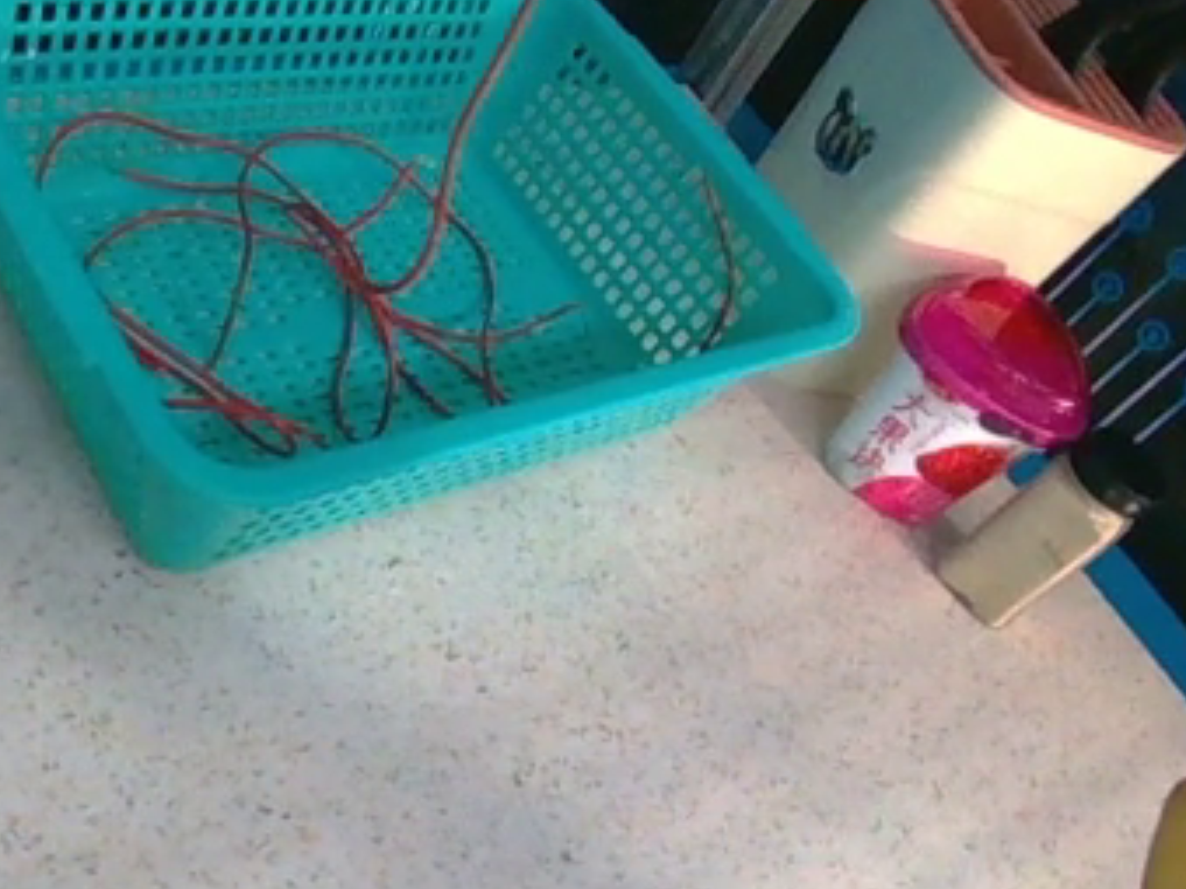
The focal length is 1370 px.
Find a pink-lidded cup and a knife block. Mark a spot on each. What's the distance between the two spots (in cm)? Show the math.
Pink-lidded cup: pixel (981, 386), depth: about 61.0 cm
Knife block: pixel (942, 148), depth: about 61.7 cm
Difference across the image: about 10.9 cm
Depth difference = 61.7 - 61.0 = 0.7 cm
Straight-line distance = sqrt(difference across the image^2 + depth difference^2) = sqrt(10.9^2 + 0.7^2) = 10.9 cm
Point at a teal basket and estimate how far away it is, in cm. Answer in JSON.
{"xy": [593, 159], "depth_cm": 69.0}
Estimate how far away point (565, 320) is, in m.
0.674
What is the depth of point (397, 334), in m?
0.621
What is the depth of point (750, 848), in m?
0.517
